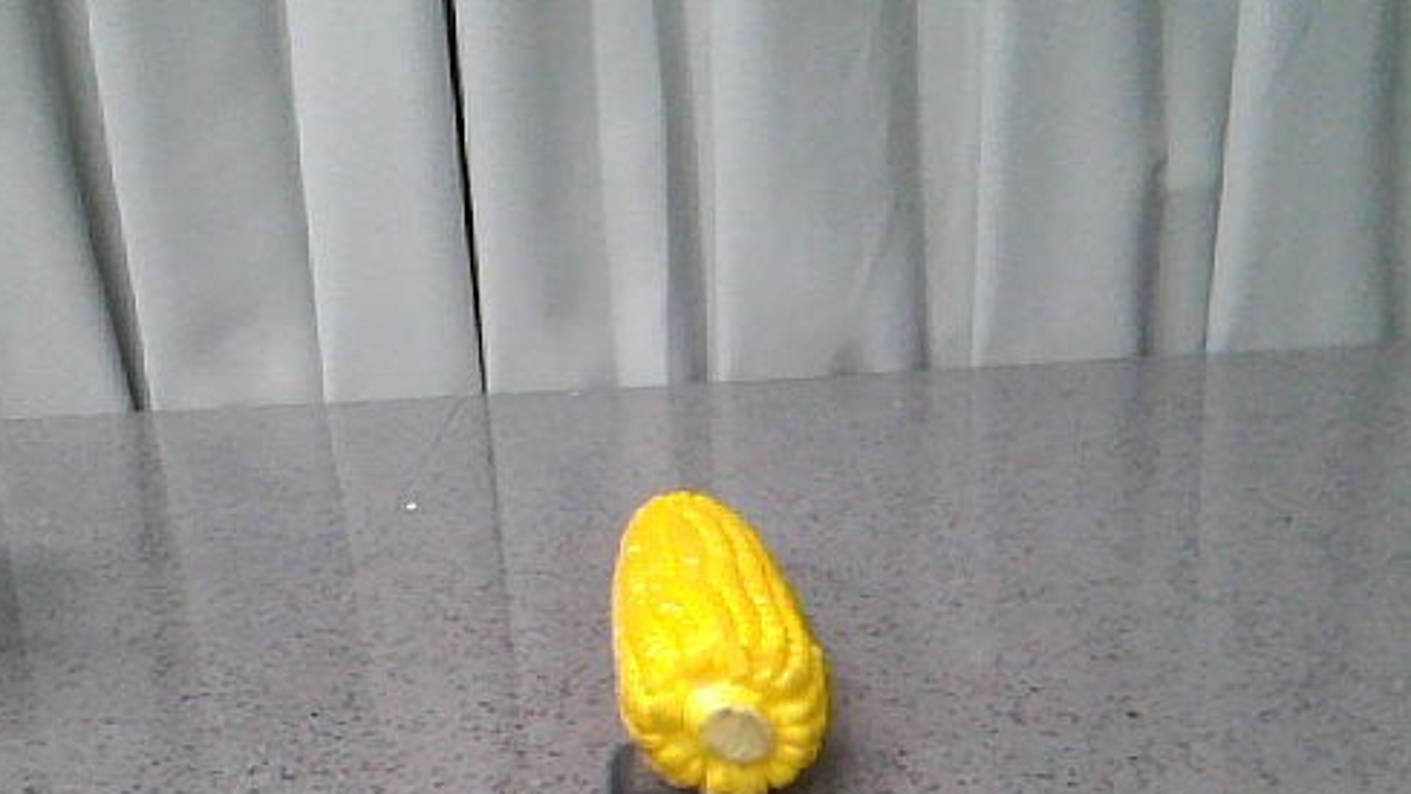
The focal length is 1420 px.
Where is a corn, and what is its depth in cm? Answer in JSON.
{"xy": [719, 665], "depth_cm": 33.0}
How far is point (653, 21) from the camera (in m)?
0.713
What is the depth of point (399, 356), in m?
0.785
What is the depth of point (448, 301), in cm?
77.1
